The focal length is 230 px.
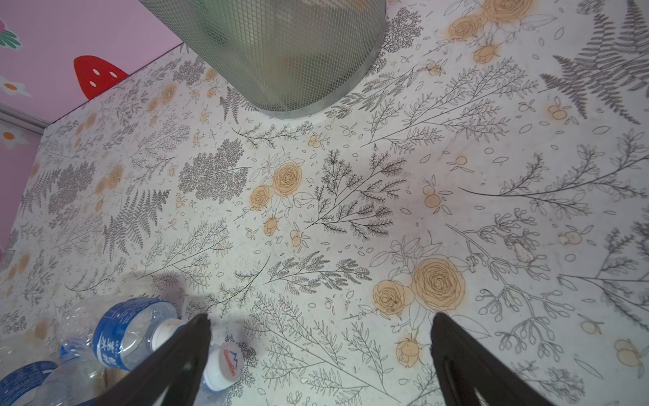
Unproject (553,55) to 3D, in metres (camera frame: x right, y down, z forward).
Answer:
(0.207, -0.119, 0.201)

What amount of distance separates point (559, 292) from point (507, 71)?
18.0 centimetres

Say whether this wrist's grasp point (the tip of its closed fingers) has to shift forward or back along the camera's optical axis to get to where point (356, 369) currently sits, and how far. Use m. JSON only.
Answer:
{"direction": "forward", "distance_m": 0.098}

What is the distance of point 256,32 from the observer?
185 mm

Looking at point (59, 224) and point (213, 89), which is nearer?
point (213, 89)

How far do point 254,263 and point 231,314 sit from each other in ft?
0.187

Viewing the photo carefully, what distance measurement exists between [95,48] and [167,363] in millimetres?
704

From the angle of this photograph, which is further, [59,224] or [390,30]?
[59,224]

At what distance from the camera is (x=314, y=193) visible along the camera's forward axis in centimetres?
25.5

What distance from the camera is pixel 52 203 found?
48.5cm

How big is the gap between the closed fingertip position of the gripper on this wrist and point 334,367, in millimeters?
138

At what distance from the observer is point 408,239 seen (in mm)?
205

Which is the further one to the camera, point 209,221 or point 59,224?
point 59,224

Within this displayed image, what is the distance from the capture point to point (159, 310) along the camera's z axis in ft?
0.823

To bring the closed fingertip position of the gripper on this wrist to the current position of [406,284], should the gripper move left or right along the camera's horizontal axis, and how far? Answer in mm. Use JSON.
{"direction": "right", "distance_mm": 74}

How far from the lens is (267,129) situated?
30.9 centimetres

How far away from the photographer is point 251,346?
234mm

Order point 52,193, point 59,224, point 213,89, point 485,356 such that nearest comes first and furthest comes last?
point 485,356 < point 213,89 < point 59,224 < point 52,193

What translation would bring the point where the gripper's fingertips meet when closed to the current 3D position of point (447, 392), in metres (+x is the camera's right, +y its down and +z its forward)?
(0.046, 0.016, -0.011)

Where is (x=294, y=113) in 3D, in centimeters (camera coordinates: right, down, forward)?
(-3.1, -9.7, 27.7)

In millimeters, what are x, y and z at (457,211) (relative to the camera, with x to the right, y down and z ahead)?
(119, 10, 197)

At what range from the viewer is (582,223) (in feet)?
0.540

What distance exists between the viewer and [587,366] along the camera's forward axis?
5.74 inches

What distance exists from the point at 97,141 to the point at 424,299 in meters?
0.668

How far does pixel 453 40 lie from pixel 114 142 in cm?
60.2

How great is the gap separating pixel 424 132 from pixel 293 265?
0.184 meters

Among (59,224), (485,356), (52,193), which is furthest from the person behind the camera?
(52,193)
